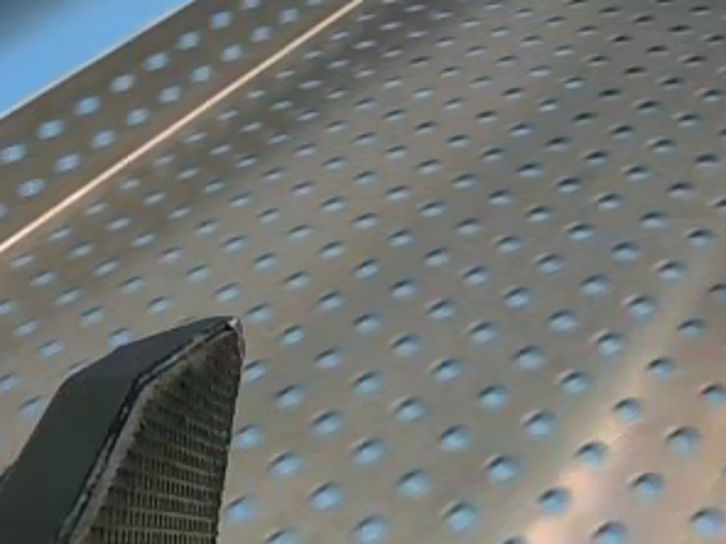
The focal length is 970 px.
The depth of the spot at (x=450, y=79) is 31.8 centimeters.
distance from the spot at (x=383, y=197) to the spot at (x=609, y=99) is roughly 7.9 centimeters
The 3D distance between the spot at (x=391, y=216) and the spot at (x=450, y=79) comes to 6.6 centimeters.
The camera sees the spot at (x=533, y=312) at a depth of 24.5 centimeters.
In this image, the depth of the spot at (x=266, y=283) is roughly 27.1 centimeters.
